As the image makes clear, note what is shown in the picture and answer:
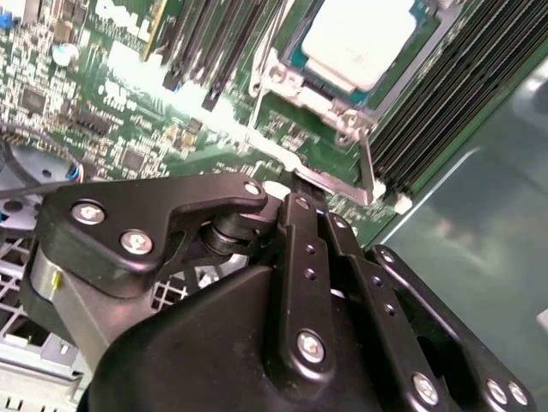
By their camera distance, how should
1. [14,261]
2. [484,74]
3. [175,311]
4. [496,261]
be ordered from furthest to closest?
[14,261]
[484,74]
[496,261]
[175,311]

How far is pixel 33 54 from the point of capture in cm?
16.9

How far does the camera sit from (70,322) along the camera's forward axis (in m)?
0.069

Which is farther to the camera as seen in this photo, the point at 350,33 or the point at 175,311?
the point at 350,33

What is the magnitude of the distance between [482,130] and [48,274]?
0.694 feet

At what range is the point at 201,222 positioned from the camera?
101 mm

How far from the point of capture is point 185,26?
159mm

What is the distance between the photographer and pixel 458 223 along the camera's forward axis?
18.1 cm

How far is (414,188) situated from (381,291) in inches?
5.34

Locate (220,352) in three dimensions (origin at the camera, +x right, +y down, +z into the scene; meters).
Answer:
(-0.010, 0.026, 0.061)

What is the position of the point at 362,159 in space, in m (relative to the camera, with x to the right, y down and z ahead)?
(0.051, -0.027, 0.198)

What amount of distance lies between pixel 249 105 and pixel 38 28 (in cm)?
10.8

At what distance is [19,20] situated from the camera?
15.9cm

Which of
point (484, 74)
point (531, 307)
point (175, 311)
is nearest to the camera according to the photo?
point (175, 311)

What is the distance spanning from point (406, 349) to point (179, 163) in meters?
0.167

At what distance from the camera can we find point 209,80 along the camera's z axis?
6.74 inches

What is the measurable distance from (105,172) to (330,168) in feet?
0.450

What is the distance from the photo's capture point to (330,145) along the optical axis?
199 mm

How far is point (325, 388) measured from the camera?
0.209 ft

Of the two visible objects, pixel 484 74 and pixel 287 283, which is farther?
pixel 484 74

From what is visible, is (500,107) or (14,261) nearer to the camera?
(500,107)

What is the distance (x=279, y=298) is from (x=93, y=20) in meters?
0.166

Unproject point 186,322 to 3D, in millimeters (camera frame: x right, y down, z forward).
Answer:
(-16, 22, 63)
